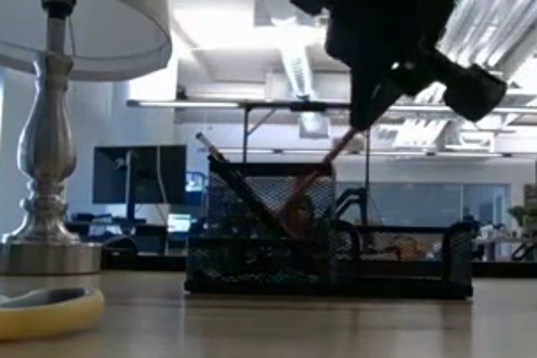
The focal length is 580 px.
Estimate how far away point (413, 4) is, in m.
0.401
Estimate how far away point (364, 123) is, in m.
0.496
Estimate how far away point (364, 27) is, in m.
0.381
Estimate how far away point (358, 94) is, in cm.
48.2
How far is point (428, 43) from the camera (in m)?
0.371
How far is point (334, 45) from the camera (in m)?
0.395
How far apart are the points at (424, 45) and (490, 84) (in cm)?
7.7
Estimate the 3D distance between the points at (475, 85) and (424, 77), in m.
0.048
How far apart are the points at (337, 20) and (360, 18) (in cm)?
1.6
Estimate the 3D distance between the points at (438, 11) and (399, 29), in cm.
4.6
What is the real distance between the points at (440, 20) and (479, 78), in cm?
5.1
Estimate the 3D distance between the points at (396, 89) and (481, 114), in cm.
7.0
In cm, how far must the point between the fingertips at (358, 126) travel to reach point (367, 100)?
2.6
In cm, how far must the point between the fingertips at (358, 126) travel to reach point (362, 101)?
2.9
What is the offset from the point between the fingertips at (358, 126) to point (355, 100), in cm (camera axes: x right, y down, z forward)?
-0.4, -2.0, -2.0
